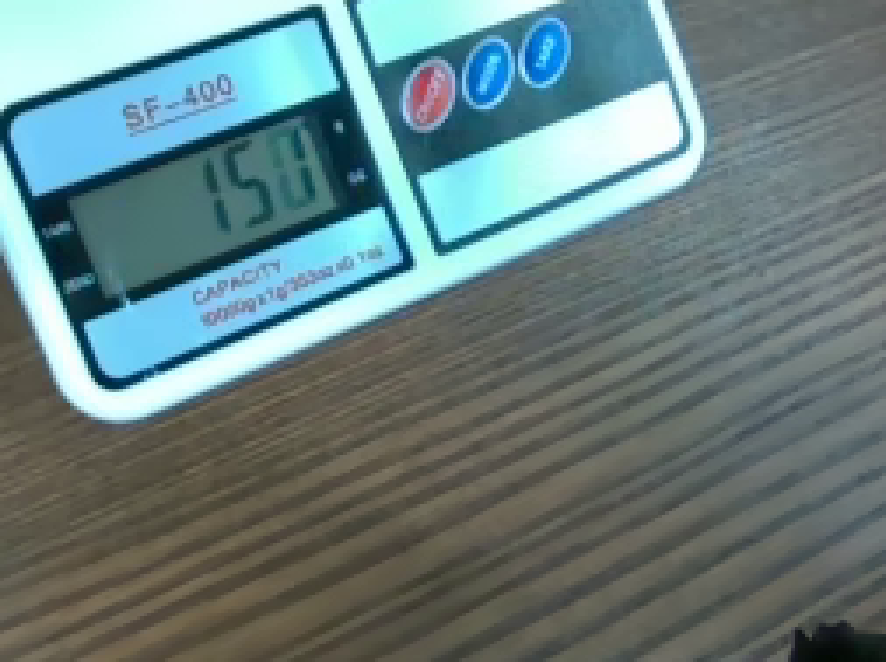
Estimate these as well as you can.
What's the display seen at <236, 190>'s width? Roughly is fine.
~2 cm.
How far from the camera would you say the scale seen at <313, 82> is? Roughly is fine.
~22 cm.
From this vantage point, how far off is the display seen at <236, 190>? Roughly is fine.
~22 cm.
